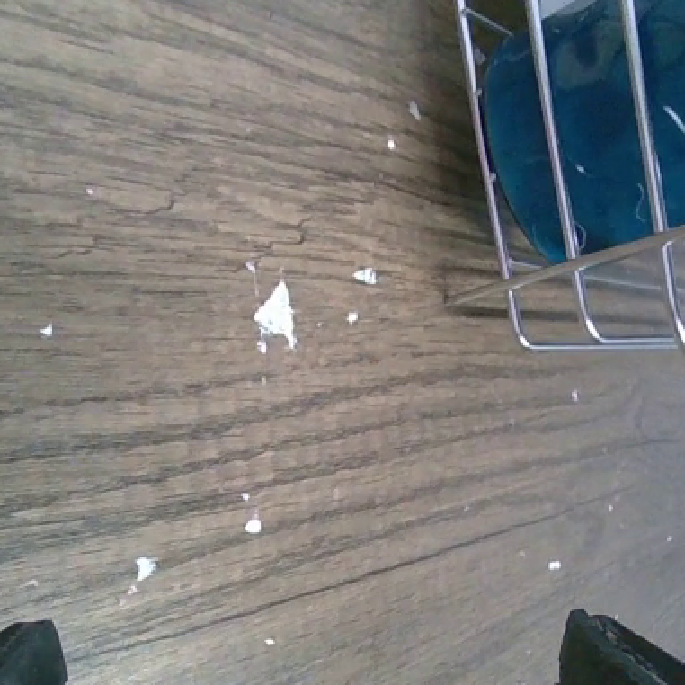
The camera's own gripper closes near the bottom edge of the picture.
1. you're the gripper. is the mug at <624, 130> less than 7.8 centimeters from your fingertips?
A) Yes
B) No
B
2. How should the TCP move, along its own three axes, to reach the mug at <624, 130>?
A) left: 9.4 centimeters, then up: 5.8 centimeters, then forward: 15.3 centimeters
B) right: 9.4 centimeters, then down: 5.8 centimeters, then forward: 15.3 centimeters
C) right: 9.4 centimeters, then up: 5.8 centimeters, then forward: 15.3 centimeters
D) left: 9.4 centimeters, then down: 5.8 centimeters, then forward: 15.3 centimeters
C
